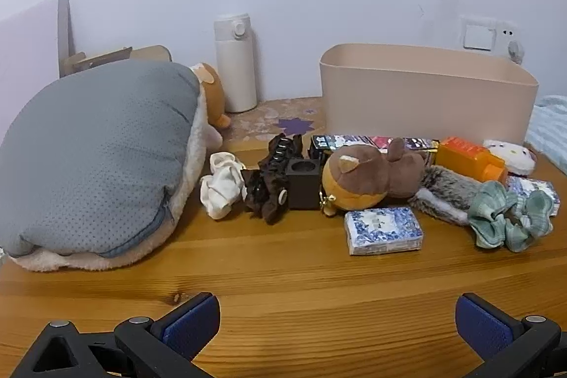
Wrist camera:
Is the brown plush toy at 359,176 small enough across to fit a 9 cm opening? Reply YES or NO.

YES

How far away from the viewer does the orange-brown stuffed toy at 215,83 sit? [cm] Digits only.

51.5

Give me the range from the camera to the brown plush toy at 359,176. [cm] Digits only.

33.2

